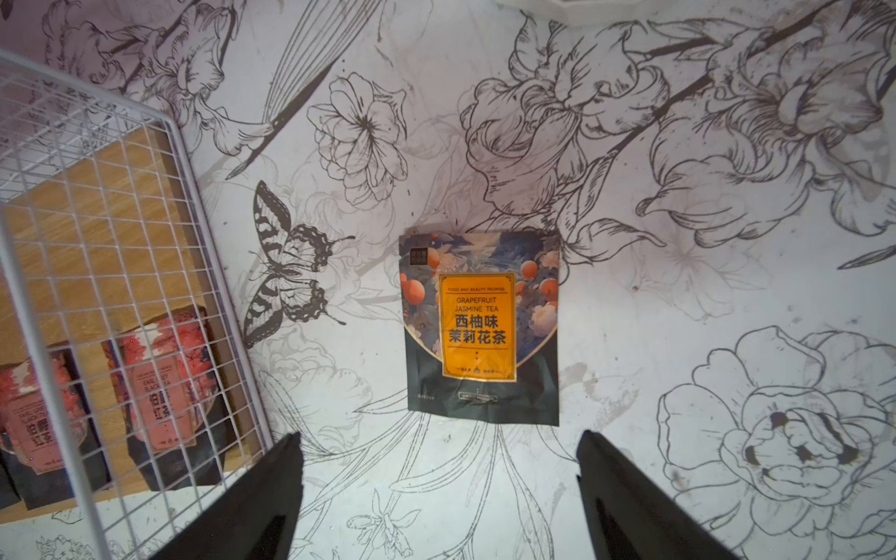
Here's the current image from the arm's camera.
> What's the grasp width for the orange-label tea bag @ (477, 306)?
1.5 inches
> What's the depth of the orange-label tea bag @ (477, 306) in this frame?
6.1 inches
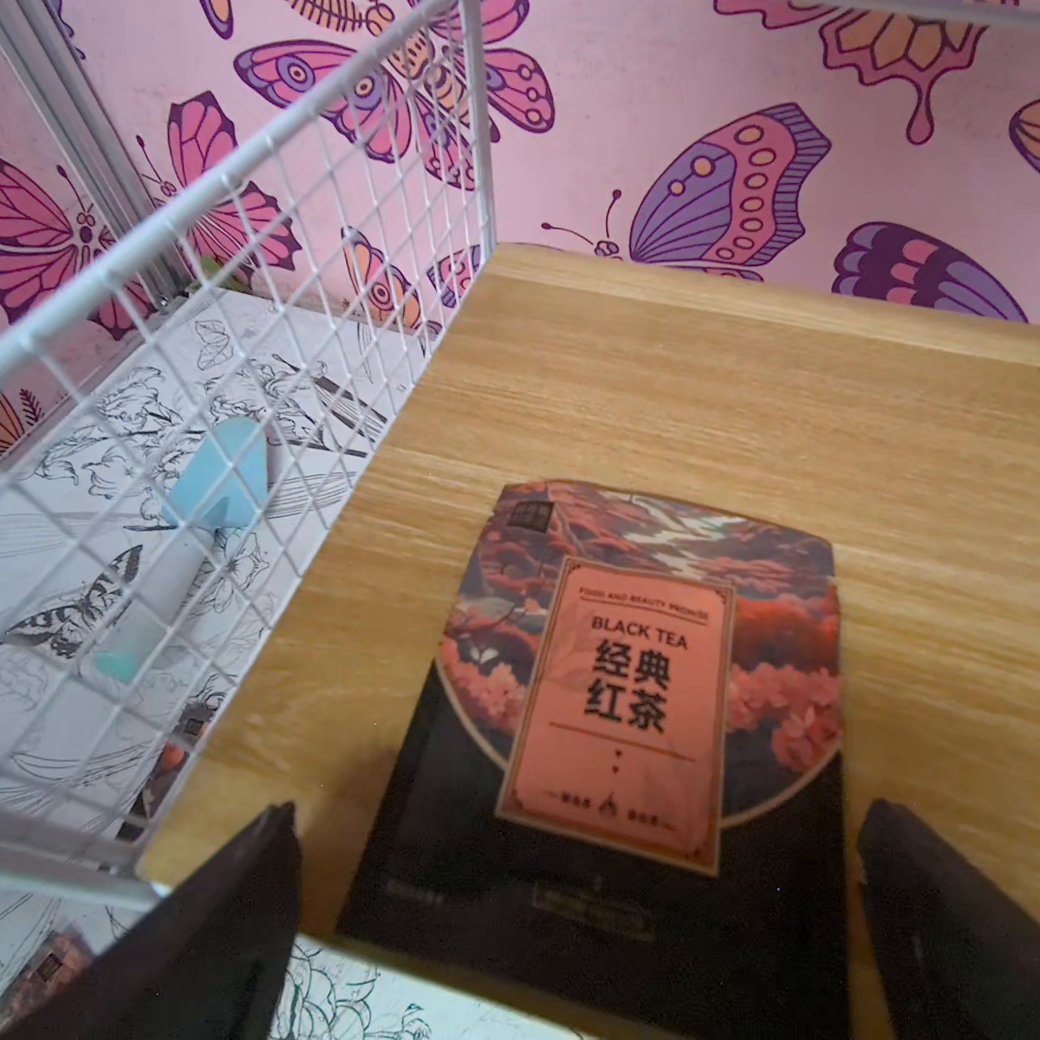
> What's the grasp width for the reddish-pink label?
1.4 inches
> What's the depth of the reddish-pink label in this frame?
4.1 inches
